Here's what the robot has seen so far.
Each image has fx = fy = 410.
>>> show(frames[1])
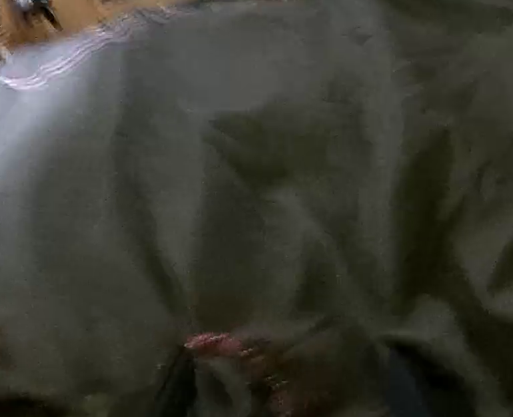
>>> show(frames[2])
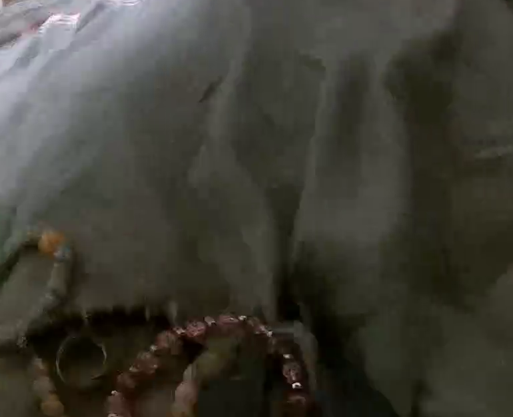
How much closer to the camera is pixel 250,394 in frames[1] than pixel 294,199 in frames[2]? 0.045 m
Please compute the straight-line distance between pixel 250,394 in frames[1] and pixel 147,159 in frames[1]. 0.144 m
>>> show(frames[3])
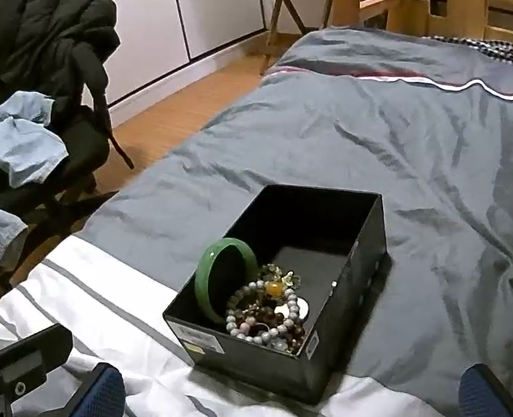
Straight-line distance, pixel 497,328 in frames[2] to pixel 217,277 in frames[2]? 0.094 m
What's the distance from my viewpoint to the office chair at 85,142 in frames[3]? 1.053 m
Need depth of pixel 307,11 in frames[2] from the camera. 0.294 m
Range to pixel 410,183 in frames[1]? 0.143 m
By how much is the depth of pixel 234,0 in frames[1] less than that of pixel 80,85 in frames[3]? 0.747 m
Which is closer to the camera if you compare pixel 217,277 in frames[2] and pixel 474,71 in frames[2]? Pixel 217,277 in frames[2]
